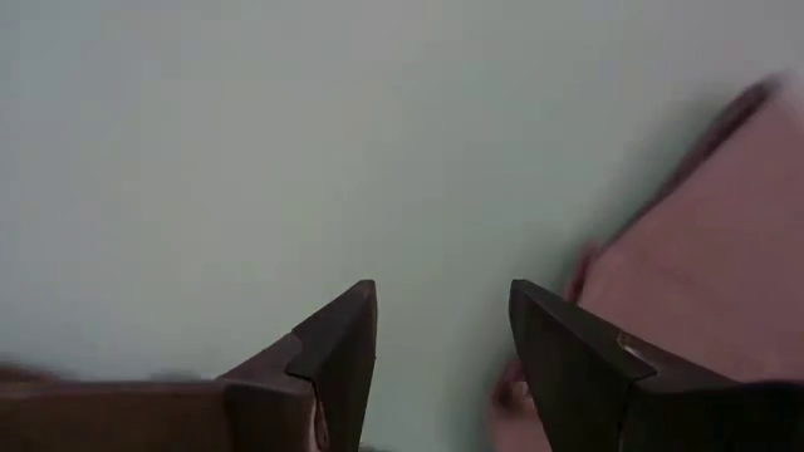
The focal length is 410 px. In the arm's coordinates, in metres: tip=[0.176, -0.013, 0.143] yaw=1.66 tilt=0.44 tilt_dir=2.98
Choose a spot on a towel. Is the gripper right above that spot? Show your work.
Towel: at (704, 265)
Where the gripper would land: (395, 278)
Offset right in the image ≈ 0.207 m
Offset up in the image ≈ 0.008 m
Image right, in the arm's axes = (cos(yaw), sin(yaw)) = (cos(1.66), sin(1.66)) = (-0.089, 0.996)
Image up, in the arm's axes = (-sin(yaw), cos(yaw)) = (-0.996, -0.089)
Move = offset right * image right + offset up * image up = 0.207 * (-0.089, 0.996) + 0.008 * (-0.996, -0.089) = (-0.026, 0.205) m
New position = tip + move = (0.176, -0.013) + (-0.026, 0.205) = (0.150, 0.192) m
Length of the move = sqrt((-0.026)^2 + 0.205^2) = 0.207 m
Lined up (within 0.02 m)? 0.207 >= 0.02, so no
